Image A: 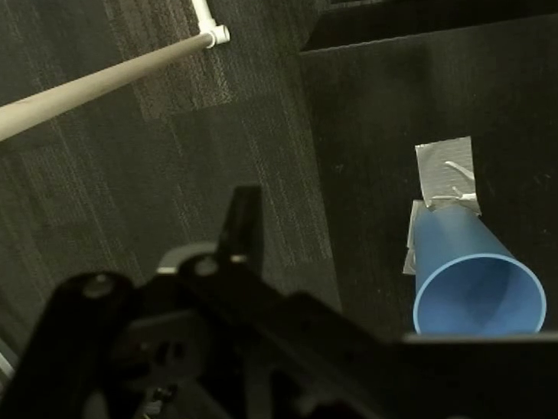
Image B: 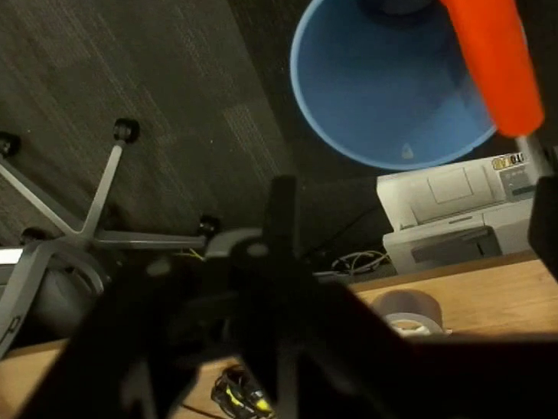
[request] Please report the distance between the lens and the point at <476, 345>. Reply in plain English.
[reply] I'd say 92 millimetres.
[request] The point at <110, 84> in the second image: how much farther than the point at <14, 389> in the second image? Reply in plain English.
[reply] Just about 468 millimetres.
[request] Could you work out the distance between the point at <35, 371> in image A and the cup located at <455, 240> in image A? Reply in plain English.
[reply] The distance is about 385 millimetres.
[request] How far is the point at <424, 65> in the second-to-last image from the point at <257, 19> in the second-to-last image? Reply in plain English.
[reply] Close to 1197 millimetres.
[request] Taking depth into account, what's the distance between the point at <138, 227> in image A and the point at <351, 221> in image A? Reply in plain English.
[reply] It comes to 1422 millimetres.
